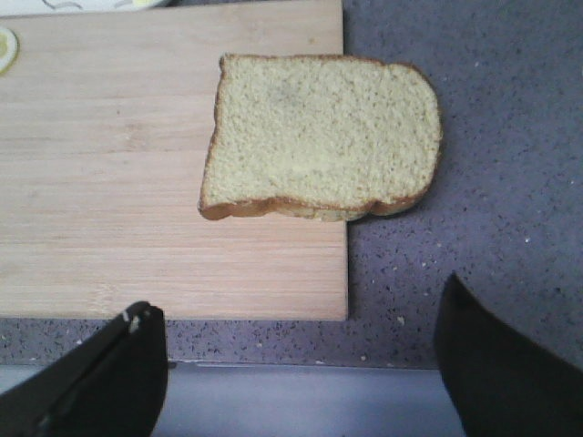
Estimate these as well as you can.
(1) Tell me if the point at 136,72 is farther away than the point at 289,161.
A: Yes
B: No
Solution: A
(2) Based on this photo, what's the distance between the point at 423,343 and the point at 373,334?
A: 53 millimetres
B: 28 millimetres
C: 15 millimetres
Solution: B
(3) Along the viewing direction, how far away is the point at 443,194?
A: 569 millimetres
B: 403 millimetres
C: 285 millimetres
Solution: C
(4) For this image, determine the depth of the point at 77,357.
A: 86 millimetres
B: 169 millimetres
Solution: A
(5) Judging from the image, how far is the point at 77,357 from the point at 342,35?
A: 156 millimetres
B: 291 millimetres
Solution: B
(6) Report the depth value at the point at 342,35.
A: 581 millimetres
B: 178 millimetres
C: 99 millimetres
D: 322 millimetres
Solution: D
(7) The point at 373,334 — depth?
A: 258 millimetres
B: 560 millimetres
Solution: A
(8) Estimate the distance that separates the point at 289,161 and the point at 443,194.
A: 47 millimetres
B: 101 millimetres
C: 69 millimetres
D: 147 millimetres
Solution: B
